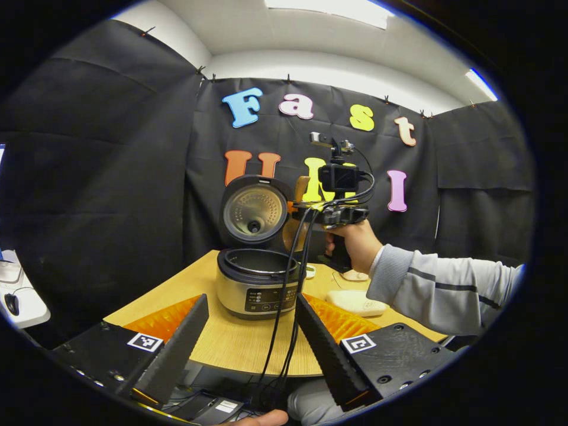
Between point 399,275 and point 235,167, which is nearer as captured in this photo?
point 399,275

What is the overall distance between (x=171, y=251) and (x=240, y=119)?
0.99 metres

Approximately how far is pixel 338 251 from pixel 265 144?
2.874 feet

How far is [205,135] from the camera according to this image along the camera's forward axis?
3.208 feet

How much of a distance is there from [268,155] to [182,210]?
0.62 meters

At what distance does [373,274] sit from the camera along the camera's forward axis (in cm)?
30.8

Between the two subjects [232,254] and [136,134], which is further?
[136,134]

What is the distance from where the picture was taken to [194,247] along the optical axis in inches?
39.75

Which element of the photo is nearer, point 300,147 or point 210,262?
point 210,262

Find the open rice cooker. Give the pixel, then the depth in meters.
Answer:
[256,283], 0.378 meters

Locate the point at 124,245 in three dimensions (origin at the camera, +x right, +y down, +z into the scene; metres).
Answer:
(-0.739, 0.175, 0.642)

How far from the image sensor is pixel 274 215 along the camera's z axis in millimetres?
586

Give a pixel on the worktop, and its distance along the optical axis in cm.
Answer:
(231, 340), 31.1 cm

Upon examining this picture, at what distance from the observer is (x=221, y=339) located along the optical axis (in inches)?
12.16

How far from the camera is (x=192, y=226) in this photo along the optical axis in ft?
3.29

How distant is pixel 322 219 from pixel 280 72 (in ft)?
4.48

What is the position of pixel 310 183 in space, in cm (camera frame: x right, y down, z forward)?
(15.0, -18.9, 104.2)

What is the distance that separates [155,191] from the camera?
79.6 cm

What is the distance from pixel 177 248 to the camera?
971mm
